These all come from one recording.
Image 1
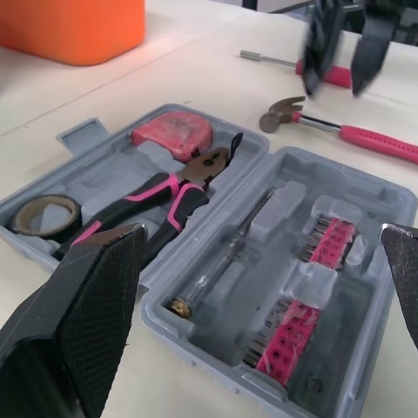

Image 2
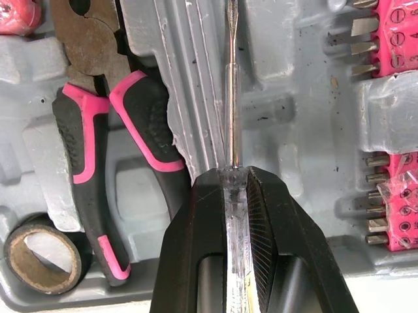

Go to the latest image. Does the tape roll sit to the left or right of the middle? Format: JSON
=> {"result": "left"}
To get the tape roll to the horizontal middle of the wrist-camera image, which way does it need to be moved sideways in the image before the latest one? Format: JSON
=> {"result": "right"}
